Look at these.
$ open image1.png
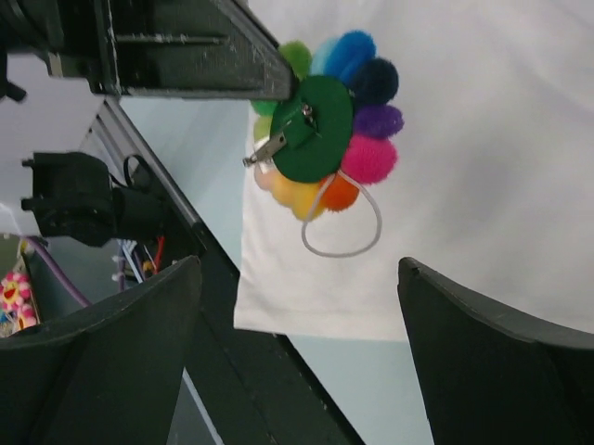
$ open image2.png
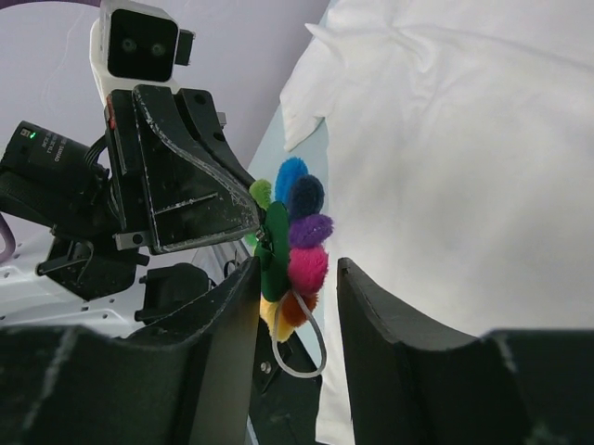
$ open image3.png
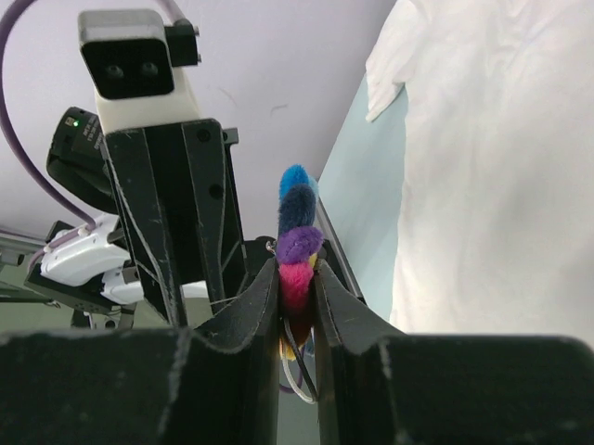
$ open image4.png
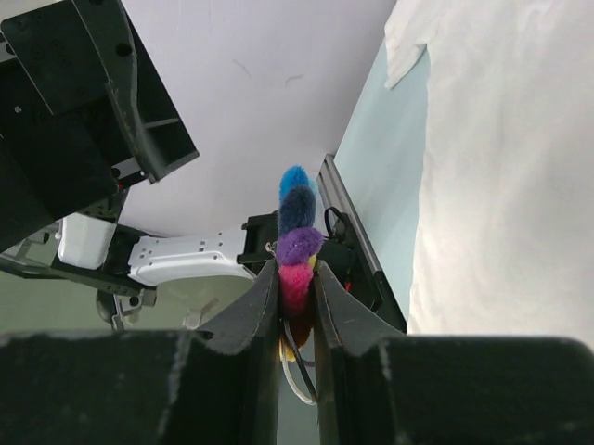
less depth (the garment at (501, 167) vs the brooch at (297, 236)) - the brooch
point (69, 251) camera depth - 466 mm
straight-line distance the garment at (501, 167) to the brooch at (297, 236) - 241 mm
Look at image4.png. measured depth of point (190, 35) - 603 mm
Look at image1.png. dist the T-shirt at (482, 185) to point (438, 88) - 89 mm
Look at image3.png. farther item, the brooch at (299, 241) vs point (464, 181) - point (464, 181)
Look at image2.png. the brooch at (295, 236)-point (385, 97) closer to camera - the brooch at (295, 236)
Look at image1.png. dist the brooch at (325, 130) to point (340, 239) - 192 mm
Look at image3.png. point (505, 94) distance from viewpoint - 302 mm
